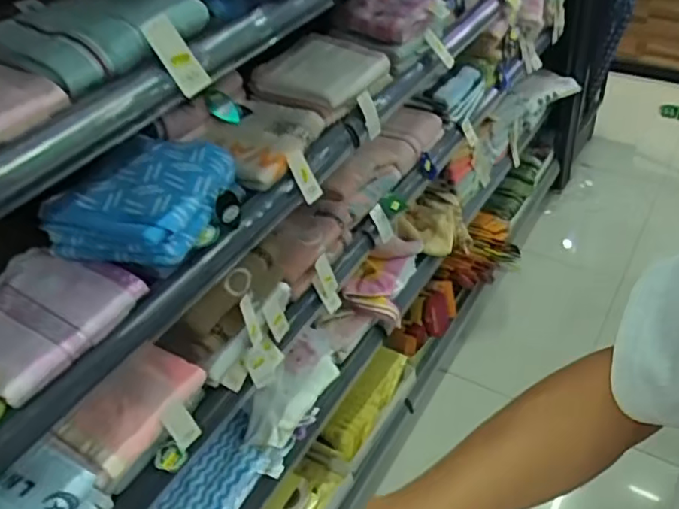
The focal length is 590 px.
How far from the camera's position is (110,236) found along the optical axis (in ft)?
2.47

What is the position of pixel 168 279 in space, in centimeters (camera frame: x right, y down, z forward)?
(-21.2, 3.3, 78.8)

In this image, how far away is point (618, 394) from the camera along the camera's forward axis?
37.2 cm

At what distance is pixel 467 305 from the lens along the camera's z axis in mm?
1805

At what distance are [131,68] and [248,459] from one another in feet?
2.50

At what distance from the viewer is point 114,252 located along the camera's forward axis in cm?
77.1

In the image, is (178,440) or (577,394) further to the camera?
(178,440)

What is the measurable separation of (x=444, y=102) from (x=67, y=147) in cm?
102.1

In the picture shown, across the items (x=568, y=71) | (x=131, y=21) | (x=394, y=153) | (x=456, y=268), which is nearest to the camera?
(x=131, y=21)

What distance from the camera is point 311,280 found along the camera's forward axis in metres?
1.10

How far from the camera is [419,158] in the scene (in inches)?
53.28

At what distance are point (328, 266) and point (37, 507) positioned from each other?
58.3 cm

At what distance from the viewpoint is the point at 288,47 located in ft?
3.85

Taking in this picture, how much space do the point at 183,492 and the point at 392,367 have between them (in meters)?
0.65

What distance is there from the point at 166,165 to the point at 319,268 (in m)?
0.37

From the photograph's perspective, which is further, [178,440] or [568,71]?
[568,71]

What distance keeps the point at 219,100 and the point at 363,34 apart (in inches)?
12.94

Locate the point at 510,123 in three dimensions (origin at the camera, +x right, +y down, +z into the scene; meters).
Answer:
(0.587, -0.446, 1.962)

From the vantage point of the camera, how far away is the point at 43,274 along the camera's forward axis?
789 mm

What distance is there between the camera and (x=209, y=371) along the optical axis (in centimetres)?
92.8

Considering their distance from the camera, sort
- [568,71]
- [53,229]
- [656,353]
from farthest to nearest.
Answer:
1. [568,71]
2. [53,229]
3. [656,353]

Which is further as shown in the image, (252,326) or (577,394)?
(252,326)

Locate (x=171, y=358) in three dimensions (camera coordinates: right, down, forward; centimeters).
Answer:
(-23.9, 15.2, 90.0)
